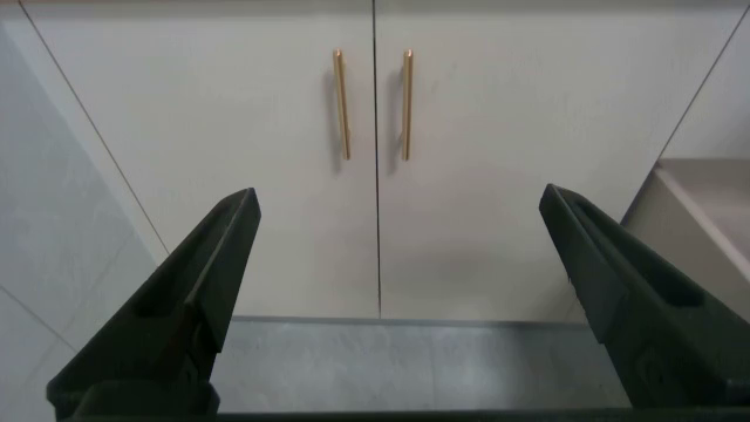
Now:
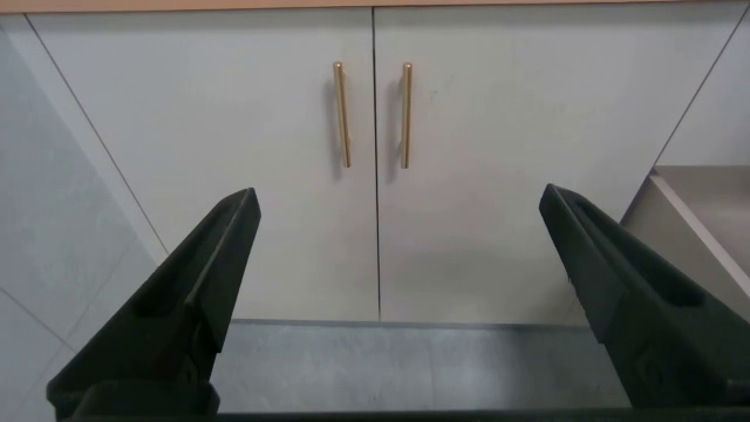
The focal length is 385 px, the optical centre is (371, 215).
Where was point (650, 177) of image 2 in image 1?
[655, 171]
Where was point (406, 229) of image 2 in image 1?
[406, 224]
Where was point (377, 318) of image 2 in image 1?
[378, 315]
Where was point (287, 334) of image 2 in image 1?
[287, 332]
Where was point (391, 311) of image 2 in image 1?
[392, 309]
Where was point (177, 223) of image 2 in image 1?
[175, 218]
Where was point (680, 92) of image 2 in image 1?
[685, 82]
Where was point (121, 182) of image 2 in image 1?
[118, 176]
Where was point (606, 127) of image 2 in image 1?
[610, 119]
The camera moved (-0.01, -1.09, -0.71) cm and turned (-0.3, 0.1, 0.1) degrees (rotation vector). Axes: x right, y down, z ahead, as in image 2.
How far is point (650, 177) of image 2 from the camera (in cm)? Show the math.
In image 1: (655, 171)
Lens distortion: small
With the camera's turn undone = (655, 171) rotated by (0.3, -0.1, -0.1) degrees = (654, 169)
Disparity in y = 169 - 177 = -8 px, too small to triangulate
Depth: about 56.3 cm
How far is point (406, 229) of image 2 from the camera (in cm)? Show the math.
In image 1: (406, 224)
Lens distortion: small
With the camera's turn undone = (406, 224) rotated by (0.3, -0.1, -0.1) degrees = (405, 222)
Disparity in y = 222 - 229 = -7 px, too small to triangulate
Depth: about 63.4 cm
